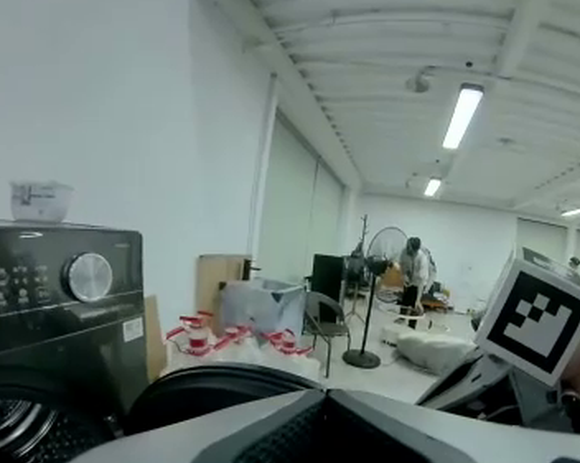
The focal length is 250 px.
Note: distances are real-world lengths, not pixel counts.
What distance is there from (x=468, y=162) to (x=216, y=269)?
386.5 cm

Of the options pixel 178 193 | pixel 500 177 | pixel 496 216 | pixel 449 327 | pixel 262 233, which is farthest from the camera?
pixel 496 216

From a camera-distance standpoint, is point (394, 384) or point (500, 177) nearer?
point (394, 384)

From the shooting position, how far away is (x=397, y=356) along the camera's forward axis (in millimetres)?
2110

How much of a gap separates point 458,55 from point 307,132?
200.1 cm

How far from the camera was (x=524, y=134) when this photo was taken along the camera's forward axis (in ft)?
7.09

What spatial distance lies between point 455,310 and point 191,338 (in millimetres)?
4628

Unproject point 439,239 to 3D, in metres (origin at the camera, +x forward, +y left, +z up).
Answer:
(4.215, -2.816, -0.100)

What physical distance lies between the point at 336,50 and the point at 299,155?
4.300 feet

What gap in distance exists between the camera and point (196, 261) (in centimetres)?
164.6

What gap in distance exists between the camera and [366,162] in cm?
466.2

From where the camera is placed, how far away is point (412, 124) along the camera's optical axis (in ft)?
9.52

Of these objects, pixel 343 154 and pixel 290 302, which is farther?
pixel 343 154

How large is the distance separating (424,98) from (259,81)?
1.74 m

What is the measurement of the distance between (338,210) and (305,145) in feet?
6.31

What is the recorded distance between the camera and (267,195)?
2564 millimetres

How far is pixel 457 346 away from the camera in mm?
1724

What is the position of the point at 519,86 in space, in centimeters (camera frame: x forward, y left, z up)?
(159.0, -202.1, 142.7)

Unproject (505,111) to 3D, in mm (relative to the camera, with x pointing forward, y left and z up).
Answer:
(1987, -2208, 1373)

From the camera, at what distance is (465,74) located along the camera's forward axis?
5.932ft

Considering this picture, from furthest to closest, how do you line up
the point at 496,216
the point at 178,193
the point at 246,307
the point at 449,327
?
the point at 496,216
the point at 449,327
the point at 246,307
the point at 178,193

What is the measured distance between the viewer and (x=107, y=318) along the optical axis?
12.46 inches
